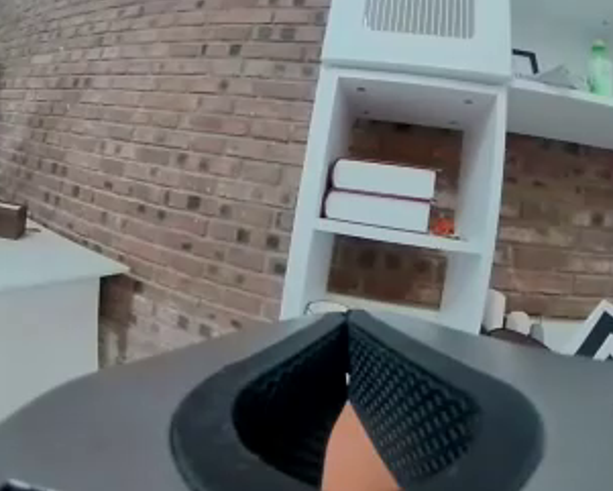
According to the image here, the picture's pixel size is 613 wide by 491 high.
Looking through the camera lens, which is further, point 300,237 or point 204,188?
point 204,188

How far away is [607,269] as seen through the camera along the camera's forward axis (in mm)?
600

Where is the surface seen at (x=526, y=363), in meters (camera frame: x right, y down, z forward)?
(0.053, 0.033, 0.067)

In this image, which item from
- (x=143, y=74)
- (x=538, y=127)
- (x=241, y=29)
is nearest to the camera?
(x=538, y=127)

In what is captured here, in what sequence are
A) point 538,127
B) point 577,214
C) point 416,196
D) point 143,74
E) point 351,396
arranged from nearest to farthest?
point 351,396
point 416,196
point 538,127
point 577,214
point 143,74

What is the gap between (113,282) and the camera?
97.8 centimetres

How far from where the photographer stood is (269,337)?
0.323ft

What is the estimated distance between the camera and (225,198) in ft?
2.745

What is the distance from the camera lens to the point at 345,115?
53.3 cm

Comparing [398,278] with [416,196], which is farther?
[398,278]

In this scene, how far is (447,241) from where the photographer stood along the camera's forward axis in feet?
1.380

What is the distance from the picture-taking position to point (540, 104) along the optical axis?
0.396 m

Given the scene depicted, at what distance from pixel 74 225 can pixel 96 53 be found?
65.6cm

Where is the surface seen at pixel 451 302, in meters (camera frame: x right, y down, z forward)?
(0.267, 0.117, 0.552)

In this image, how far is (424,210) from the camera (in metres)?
0.455

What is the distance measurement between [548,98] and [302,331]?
0.533 m

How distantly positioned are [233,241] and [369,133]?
463 millimetres

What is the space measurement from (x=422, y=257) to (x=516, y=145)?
1.210 ft

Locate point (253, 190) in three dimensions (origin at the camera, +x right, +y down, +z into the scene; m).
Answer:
(-0.143, -0.143, 0.812)

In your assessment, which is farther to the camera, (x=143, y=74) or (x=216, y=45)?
(x=143, y=74)

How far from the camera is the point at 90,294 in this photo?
813 mm

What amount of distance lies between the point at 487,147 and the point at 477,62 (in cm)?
13.7

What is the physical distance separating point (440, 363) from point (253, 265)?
2.558 feet
